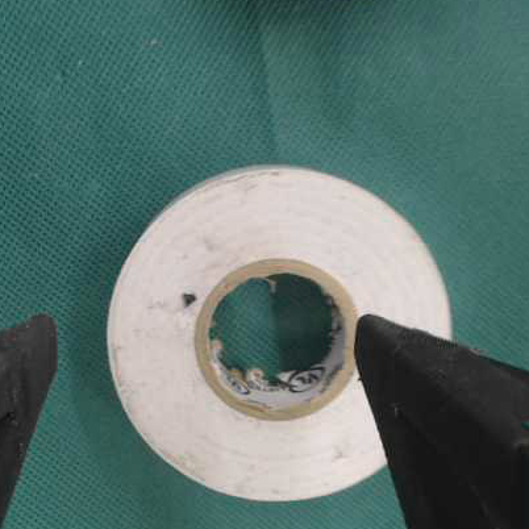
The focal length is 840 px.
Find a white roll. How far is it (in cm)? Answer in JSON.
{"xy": [294, 438], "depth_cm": 19.0}
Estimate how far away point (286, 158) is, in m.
0.20
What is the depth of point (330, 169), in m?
0.20
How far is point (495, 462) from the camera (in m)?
0.10
